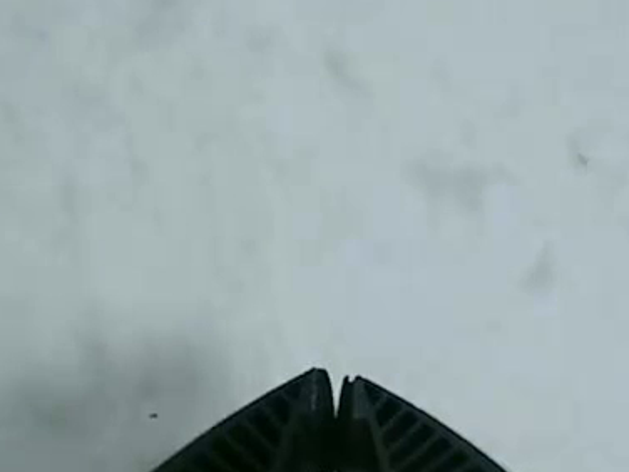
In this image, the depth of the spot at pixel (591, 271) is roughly sixteen centimetres.
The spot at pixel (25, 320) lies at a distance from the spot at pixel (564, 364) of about ten centimetres.
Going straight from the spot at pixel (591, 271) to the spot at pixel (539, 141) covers three centimetres.
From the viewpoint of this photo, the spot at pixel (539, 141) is sixteen centimetres away.
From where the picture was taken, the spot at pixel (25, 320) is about thirteen centimetres away.
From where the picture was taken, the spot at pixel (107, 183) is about thirteen centimetres away.
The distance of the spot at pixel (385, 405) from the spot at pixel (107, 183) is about six centimetres.
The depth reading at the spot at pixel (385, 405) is eleven centimetres.
